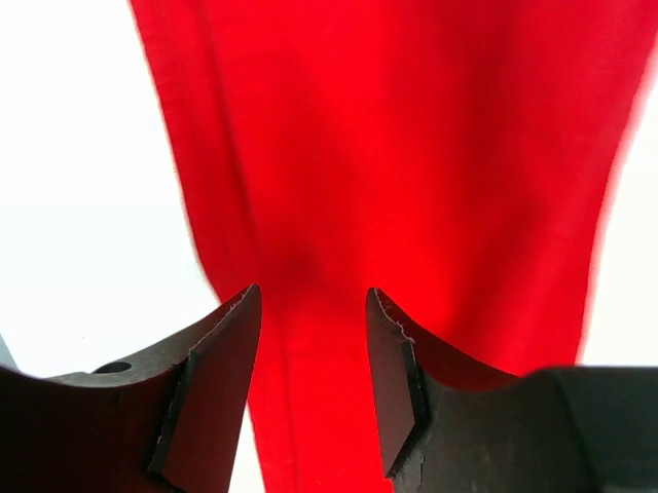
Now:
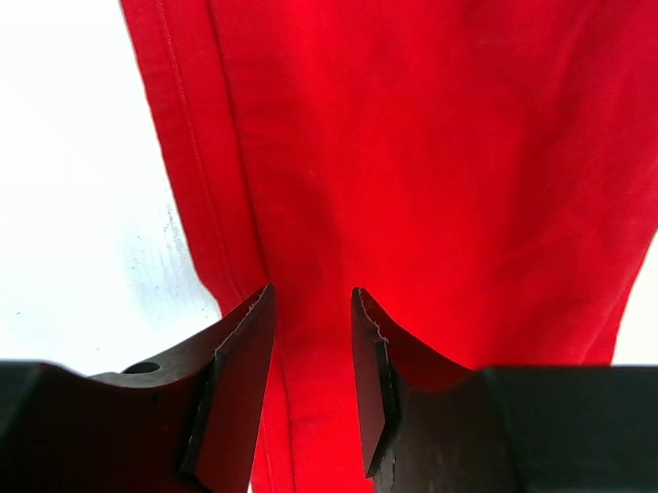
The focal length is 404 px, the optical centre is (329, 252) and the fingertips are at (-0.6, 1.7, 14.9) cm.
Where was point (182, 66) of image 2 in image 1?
[173, 28]
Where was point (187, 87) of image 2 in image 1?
[178, 46]
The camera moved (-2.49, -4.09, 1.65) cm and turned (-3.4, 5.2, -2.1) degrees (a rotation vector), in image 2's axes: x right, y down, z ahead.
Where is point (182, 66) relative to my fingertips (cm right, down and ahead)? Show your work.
Match in image 1: (173, 28)
Lens distortion: small
With the camera's turn undone = (173, 28) rotated by (3.4, -5.2, 2.1) degrees = (132, -21)
Disparity in y = -21 − 66 = -87 px
Pixels from centre = -21 − 252 = -273 px
Depth = (focal length × move down − pixels from centre × move ahead) ÷ disparity = (404 × (-4.09) − (-273) × 1.65) ÷ (-87) = (-1652.36 − (-450.45)) ÷ (-87) = -1201.91 ÷ (-87) = 13.8 cm
Right of the camera = (x − centre x) × depth ÷ focal length = (182 − 329) × 13.8 ÷ 404 = -5.0 cm
Down from the camera = (y − centre y) × depth ÷ focal length = (66 − 252) × 13.8 ÷ 404 = -6.4 cm
From the fingertips = (right, down, depth) − fingertips = (-5.0, -6.4, 13.8) − (-0.6, 1.7, 14.9) = (-4.4, -8.1, -1.1) cm
Would closing now pinch that exact spot? no
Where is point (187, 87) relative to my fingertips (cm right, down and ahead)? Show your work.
Match in image 1: (178, 46)
Lens distortion: small
With the camera's turn undone = (178, 46) rotated by (3.4, -5.2, 2.1) degrees = (137, -1)
Disparity in y = -1 − 87 = -88 px
Pixels from centre = -1 − 252 = -253 px
Depth = (focal length × move down − pixels from centre × move ahead) ÷ disparity = (404 × (-4.09) − (-253) × 1.65) ÷ (-88) = (-1652.36 − (-417.45)) ÷ (-88) = -1234.91 ÷ (-88) = 14.0 cm
Right of the camera = (x − centre x) × depth ÷ focal length = (187 − 329) × 14.0 ÷ 404 = -4.9 cm
Down from the camera = (y − centre y) × depth ÷ focal length = (87 − 252) × 14.0 ÷ 404 = -5.7 cm
From the fingertips = (right, down, depth) − fingertips = (-4.9, -5.7, 14.0) − (-0.6, 1.7, 14.9) = (-4.3, -7.4, -0.9) cm
Would closing now pinch that exact spot? no
